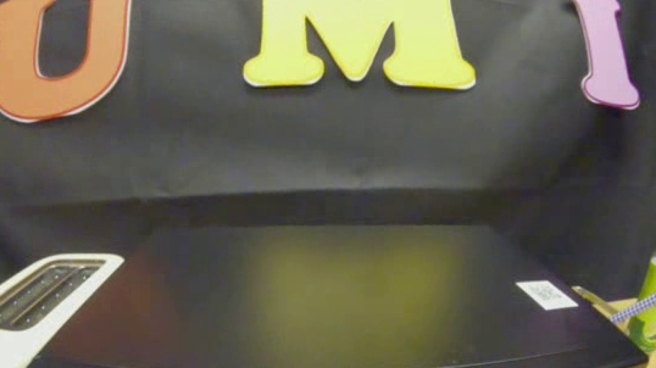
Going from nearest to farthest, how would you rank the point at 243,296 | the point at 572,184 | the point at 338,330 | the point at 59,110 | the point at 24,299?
the point at 338,330 < the point at 243,296 < the point at 24,299 < the point at 59,110 < the point at 572,184

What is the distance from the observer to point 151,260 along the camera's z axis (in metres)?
0.266

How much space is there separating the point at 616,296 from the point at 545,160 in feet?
1.321

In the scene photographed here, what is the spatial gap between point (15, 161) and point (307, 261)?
532 mm

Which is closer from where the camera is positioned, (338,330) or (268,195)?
(338,330)

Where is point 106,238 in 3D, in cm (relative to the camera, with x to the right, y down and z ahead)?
(-32.1, 8.0, 50.2)

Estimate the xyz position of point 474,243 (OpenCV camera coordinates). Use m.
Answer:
(0.119, 0.051, 0.299)

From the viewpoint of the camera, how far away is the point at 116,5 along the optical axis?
1.589 feet

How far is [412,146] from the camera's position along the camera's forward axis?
54.2 centimetres

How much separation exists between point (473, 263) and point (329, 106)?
34.6 cm

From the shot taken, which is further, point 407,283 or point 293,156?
point 293,156

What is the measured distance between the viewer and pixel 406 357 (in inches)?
5.87

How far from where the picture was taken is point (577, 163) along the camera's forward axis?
0.573 m

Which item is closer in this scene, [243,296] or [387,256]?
[243,296]

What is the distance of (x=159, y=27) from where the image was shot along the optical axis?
19.59 inches

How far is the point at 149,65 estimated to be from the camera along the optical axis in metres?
0.498

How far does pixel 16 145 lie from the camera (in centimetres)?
47.1

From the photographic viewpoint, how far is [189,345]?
15.6 cm

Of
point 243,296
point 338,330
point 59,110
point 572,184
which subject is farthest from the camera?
point 572,184

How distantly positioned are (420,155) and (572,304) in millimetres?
376

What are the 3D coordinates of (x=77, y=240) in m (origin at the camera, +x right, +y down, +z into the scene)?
(-0.375, 0.083, 0.497)

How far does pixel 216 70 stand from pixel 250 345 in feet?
1.506

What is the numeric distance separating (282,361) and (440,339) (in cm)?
7.4
